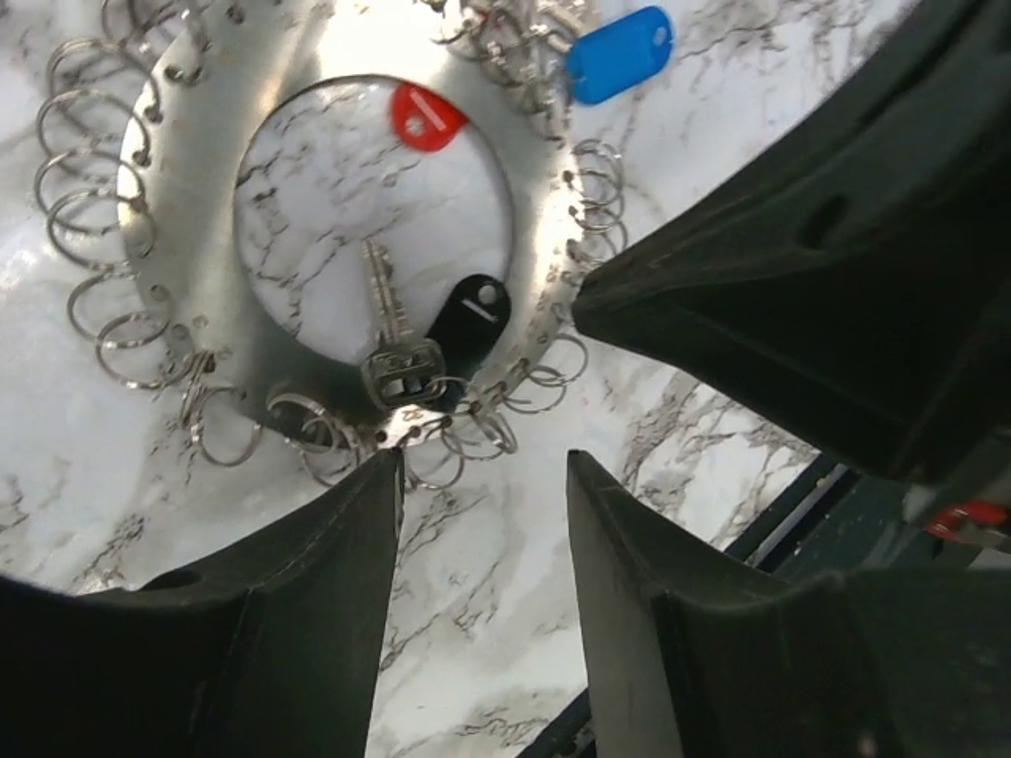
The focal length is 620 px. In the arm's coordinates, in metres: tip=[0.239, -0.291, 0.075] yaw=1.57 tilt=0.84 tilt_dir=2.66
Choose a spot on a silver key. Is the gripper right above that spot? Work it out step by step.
Silver key: pixel (405, 371)
Spot straight below the gripper: (404, 418)
Offset right in the image ≈ -0.001 m
Offset up in the image ≈ 0.016 m
Image right, in the arm's axes = (cos(yaw), sin(yaw)) = (cos(1.57), sin(1.57)) = (0.001, 1.000)
Image up, in the arm's axes = (-sin(yaw), cos(yaw)) = (-1.000, 0.001)
Move = offset right * image right + offset up * image up = -0.001 * (0.001, 1.000) + 0.016 * (-1.000, 0.001) = (-0.016, -0.001) m
Goal = tip + move = (0.239, -0.291) + (-0.016, -0.001) = (0.223, -0.292) m
Length of the move = sqrt((-0.016)^2 + (-0.001)^2) = 0.016 m
Lined up (within 0.02 m)? 0.016 < 0.02, so yes
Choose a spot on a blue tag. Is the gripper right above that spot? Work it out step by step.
Blue tag: pixel (626, 51)
Spot straight below the gripper: (404, 418)
Offset right in the image ≈ 0.081 m
Offset up in the image ≈ 0.124 m
Image right, in the arm's axes = (cos(yaw), sin(yaw)) = (cos(1.57), sin(1.57)) = (0.001, 1.000)
Image up, in the arm's axes = (-sin(yaw), cos(yaw)) = (-1.000, 0.001)
Move = offset right * image right + offset up * image up = 0.081 * (0.001, 1.000) + 0.124 * (-1.000, 0.001) = (-0.124, 0.081) m
Goal = tip + move = (0.239, -0.291) + (-0.124, 0.081) = (0.115, -0.210) m
Length of the move = sqrt((-0.124)^2 + 0.081^2) = 0.148 m
Lined up (within 0.02 m)? 0.148 >= 0.02, so no
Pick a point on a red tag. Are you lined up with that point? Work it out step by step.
Red tag: pixel (427, 122)
Spot straight below the gripper: (404, 418)
Offset right in the image ≈ 0.009 m
Offset up in the image ≈ 0.093 m
Image right, in the arm's axes = (cos(yaw), sin(yaw)) = (cos(1.57), sin(1.57)) = (0.001, 1.000)
Image up, in the arm's axes = (-sin(yaw), cos(yaw)) = (-1.000, 0.001)
Move = offset right * image right + offset up * image up = 0.009 * (0.001, 1.000) + 0.093 * (-1.000, 0.001) = (-0.093, 0.009) m
Goal = tip + move = (0.239, -0.291) + (-0.093, 0.009) = (0.146, -0.282) m
Length of the move = sqrt((-0.093)^2 + 0.009^2) = 0.093 m
Lined up (within 0.02 m)? 0.093 >= 0.02, so no
